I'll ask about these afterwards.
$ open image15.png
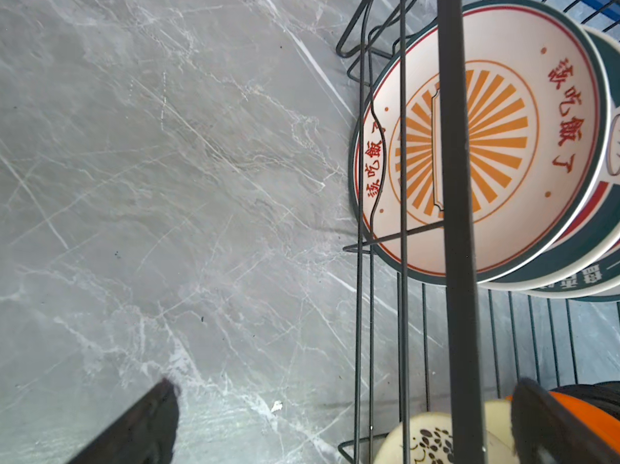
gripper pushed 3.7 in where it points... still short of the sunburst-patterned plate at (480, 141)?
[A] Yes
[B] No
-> A
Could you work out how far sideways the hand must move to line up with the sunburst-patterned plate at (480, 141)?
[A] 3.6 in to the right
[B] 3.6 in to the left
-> A
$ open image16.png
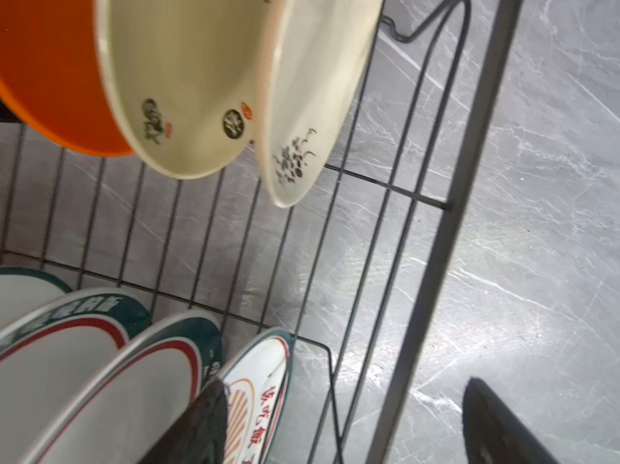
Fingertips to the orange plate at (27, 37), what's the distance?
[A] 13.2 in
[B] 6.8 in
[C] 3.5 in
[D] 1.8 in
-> B
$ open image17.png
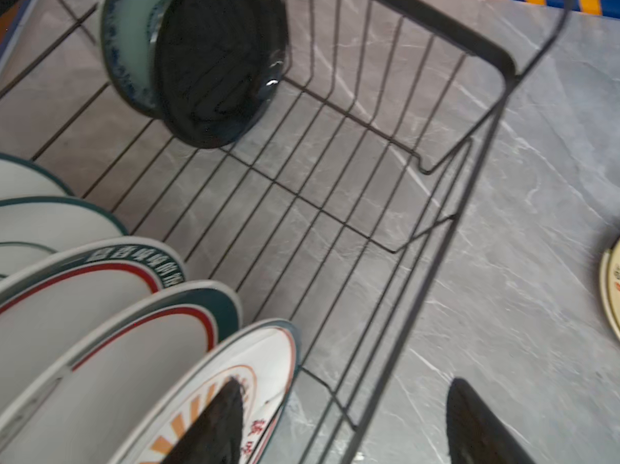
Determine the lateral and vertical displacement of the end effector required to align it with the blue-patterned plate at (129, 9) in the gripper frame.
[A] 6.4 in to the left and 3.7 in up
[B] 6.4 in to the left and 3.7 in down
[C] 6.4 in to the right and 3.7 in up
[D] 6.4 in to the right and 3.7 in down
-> A
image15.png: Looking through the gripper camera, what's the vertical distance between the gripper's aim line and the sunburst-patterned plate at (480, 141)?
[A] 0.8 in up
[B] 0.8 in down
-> A
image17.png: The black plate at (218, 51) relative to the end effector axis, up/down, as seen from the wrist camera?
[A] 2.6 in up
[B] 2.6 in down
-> A
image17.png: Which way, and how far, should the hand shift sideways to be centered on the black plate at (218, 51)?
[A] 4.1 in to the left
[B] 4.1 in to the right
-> A
